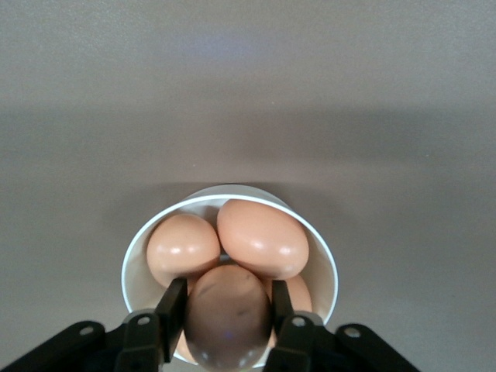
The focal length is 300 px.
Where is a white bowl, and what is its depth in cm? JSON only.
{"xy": [142, 292], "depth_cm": 17.7}
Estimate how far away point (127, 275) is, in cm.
16.4
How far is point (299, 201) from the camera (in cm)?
19.5
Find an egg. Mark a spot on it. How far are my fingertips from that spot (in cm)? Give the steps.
Where the fingertips would meet: at (230, 296), depth: about 16.4 cm
Egg: at (260, 236), depth: about 15.6 cm
Ahead = object depth - fingertip depth = 15.6 - 16.4 = -0.8 cm
Right of the fingertips: about 1.6 cm
Down from the fingertips: about -3.4 cm
Straight-line distance = sqrt(ahead^2 + right^2 + down^2) = sqrt((-0.8)^2 + 1.6^2 + (-3.4)^2) = 3.8 cm
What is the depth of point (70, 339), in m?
0.103
